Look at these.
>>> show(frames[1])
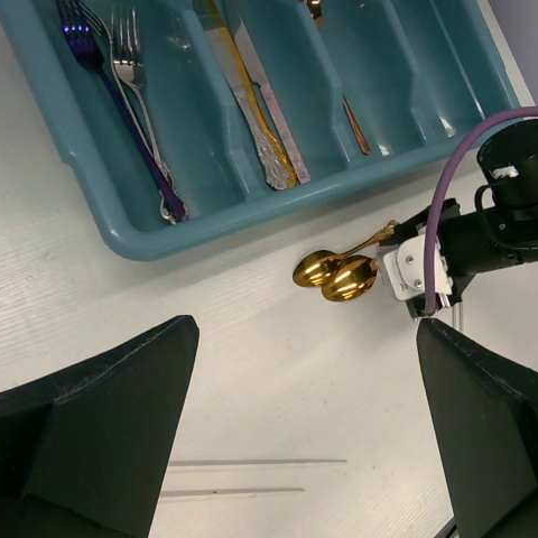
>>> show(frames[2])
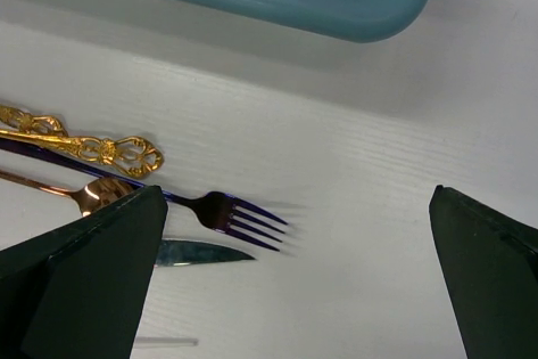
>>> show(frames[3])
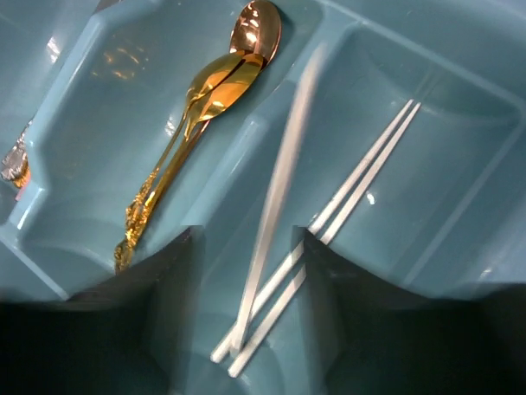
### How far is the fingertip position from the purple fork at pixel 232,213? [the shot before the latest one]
From the end effector fingertips to the purple fork at pixel 232,213 it is 0.136 meters.

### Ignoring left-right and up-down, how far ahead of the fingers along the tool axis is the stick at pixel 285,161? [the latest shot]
Along where the gripper points, the separation between its tips and the stick at pixel 285,161 is 0.072 meters.

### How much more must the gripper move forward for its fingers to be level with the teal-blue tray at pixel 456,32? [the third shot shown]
In the gripper's forward direction, the gap from the tips to the teal-blue tray at pixel 456,32 measures 0.078 meters.

